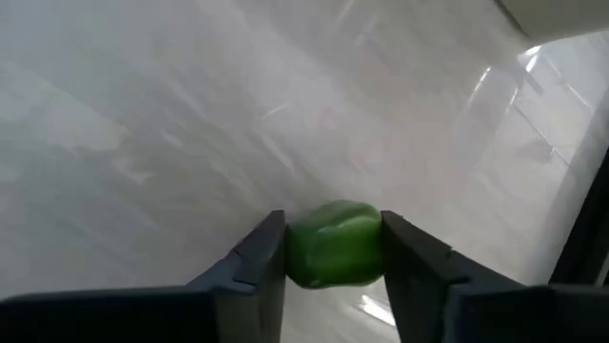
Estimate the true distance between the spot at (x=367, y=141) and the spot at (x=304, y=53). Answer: ~4.2 centimetres
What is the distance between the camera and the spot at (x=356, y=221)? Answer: ~9.8 centimetres
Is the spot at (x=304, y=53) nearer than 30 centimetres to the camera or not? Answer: Yes
